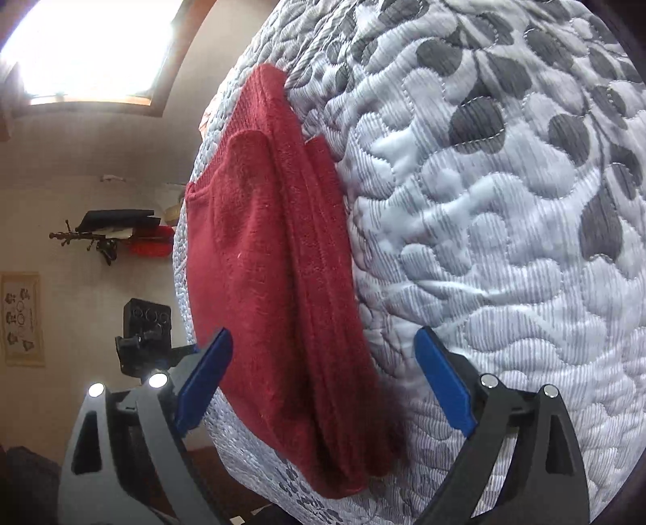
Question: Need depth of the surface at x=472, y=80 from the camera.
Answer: approx. 6.4 centimetres

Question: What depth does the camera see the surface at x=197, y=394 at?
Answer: approx. 7.3 centimetres

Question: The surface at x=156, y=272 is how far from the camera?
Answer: approx. 207.1 centimetres

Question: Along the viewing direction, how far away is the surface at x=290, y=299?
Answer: approx. 12.8 centimetres

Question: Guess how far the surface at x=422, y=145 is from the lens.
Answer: approx. 8.7 centimetres

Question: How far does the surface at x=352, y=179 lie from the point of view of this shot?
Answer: approx. 11.4 centimetres

